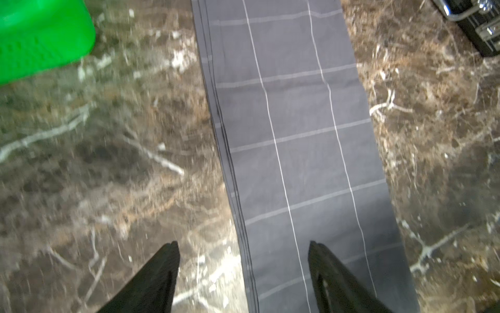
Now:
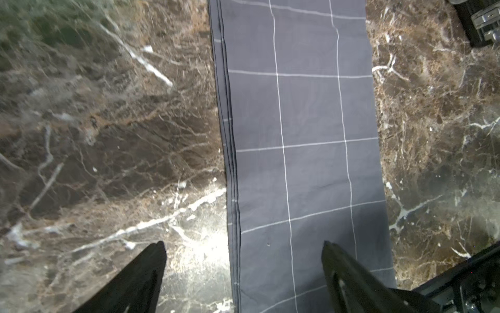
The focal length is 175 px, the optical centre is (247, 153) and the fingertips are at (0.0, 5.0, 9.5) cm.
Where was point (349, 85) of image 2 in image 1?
[348, 133]
